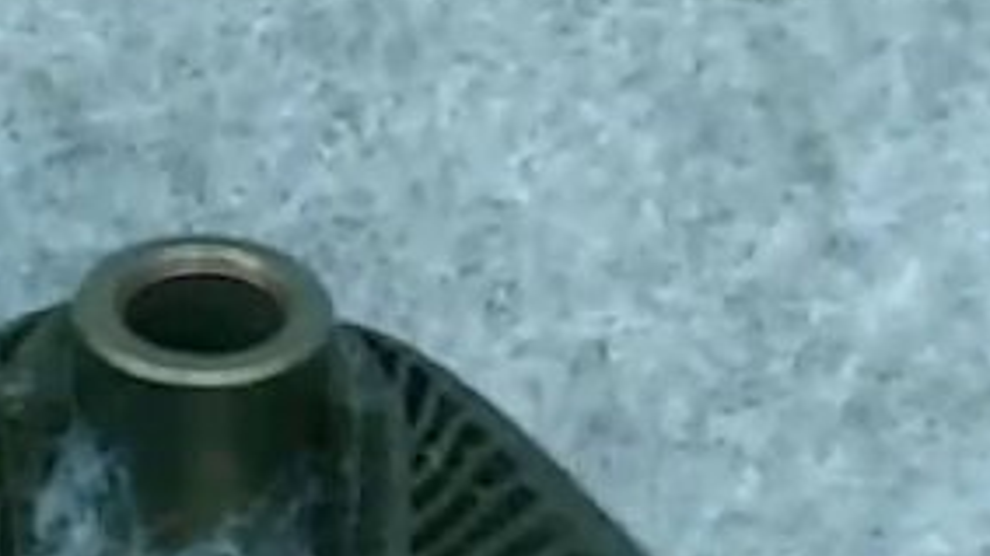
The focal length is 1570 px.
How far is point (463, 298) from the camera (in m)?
0.141
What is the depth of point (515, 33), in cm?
14.1
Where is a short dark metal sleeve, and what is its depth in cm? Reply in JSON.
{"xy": [183, 470], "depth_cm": 10.9}
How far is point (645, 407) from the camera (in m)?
0.139
